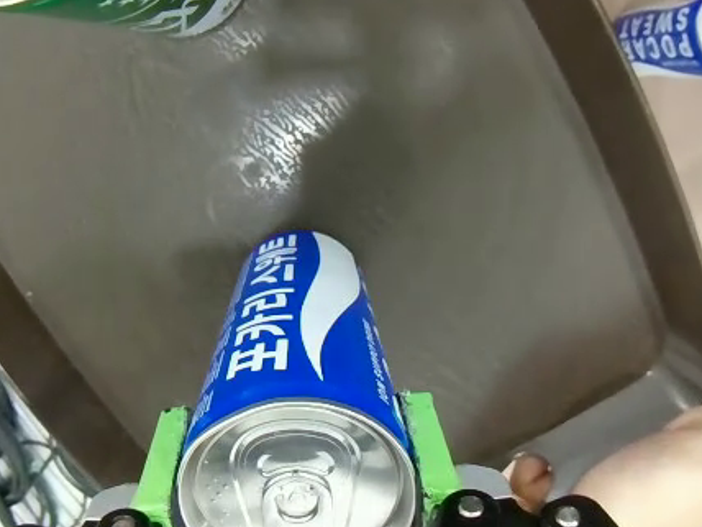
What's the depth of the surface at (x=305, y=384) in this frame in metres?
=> roughly 0.124 metres
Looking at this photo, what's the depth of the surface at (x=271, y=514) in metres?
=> roughly 0.120 metres
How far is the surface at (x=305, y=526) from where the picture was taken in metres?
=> roughly 0.121 metres
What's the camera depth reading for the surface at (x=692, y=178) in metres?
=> roughly 0.426 metres
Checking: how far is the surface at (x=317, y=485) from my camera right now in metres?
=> roughly 0.120 metres
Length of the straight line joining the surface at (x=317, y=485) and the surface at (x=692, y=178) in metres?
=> roughly 0.434 metres
